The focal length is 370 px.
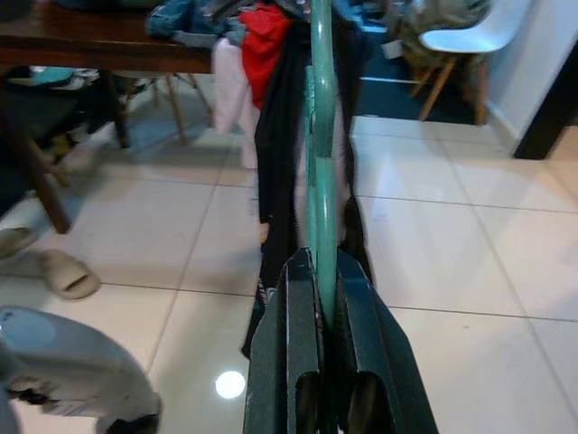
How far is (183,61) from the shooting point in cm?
89.3

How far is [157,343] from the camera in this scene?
1017 millimetres

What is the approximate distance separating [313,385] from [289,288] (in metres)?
0.021

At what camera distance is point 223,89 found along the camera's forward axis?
855 mm

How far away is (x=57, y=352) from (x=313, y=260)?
40.0 centimetres

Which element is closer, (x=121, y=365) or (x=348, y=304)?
(x=348, y=304)

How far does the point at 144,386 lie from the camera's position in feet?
1.701

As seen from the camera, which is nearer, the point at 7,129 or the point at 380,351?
the point at 380,351

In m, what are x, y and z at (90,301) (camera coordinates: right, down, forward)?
(-0.617, 0.263, 1.128)

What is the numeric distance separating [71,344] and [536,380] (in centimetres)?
104.1

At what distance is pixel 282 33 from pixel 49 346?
0.694m

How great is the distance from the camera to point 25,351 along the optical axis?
349mm

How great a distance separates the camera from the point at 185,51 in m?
0.879

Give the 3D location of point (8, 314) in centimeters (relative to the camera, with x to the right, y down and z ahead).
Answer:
(-27.6, 9.5, 35.8)

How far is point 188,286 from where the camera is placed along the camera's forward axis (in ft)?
3.851

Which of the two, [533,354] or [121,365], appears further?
[533,354]

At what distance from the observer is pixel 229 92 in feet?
2.779

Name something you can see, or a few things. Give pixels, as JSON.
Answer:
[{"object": "green hanger", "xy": [318, 136]}]
